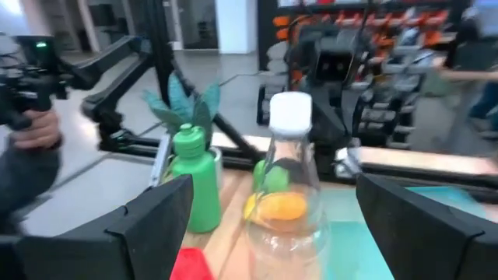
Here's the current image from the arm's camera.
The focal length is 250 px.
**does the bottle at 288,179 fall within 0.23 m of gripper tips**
yep

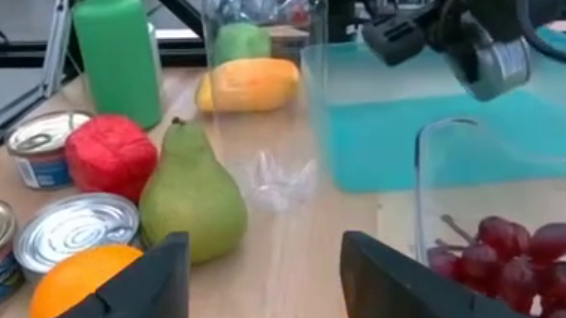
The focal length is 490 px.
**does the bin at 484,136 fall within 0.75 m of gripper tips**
yep

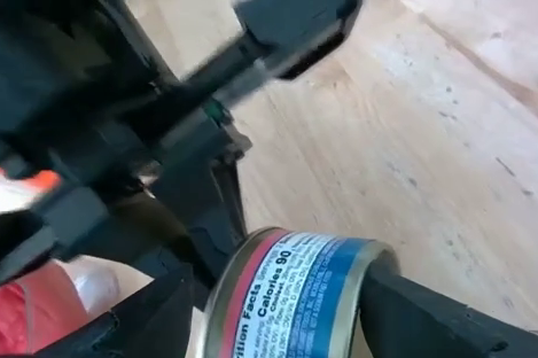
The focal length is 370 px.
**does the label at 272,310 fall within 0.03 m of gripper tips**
yep

